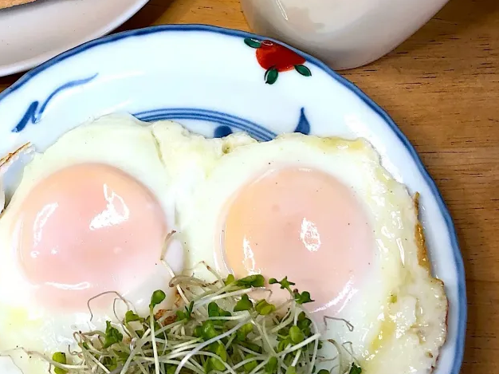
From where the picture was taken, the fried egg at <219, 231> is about thirty-three centimetres away.
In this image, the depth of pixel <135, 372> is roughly thirty-two centimetres.
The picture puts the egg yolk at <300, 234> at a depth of thirty-three centimetres.
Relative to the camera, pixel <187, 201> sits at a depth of thirty-four centimetres.
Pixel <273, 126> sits thirty-five centimetres from the camera.
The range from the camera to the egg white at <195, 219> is thirty-four centimetres.
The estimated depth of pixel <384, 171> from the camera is thirty-four centimetres.
